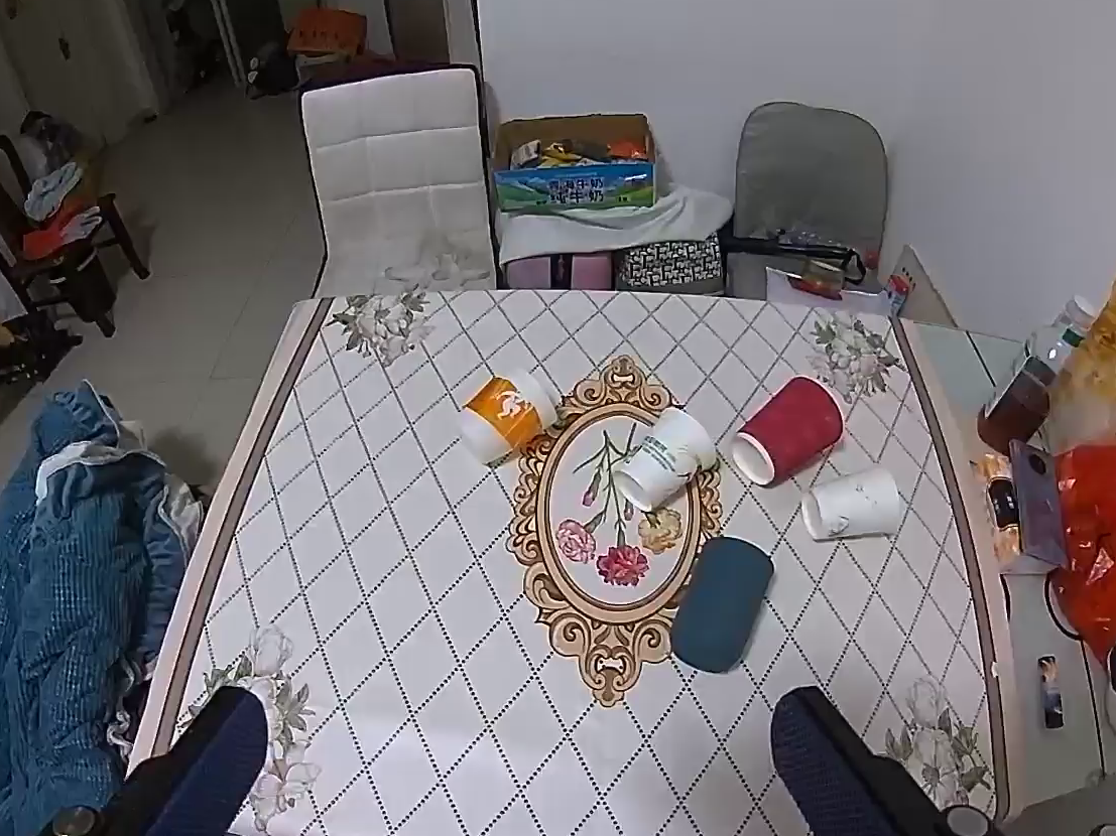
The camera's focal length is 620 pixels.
- If a wiper moved leftward across the whole photo, which would it pass later, the red cup at pixel column 798, row 426 or the orange-and-white cup at pixel column 518, row 403?
= the orange-and-white cup
- If the image is given a quarter turn counterclockwise, would the orange-and-white cup at pixel column 518, row 403 end up above or below the red cup at pixel column 798, row 426?
= below
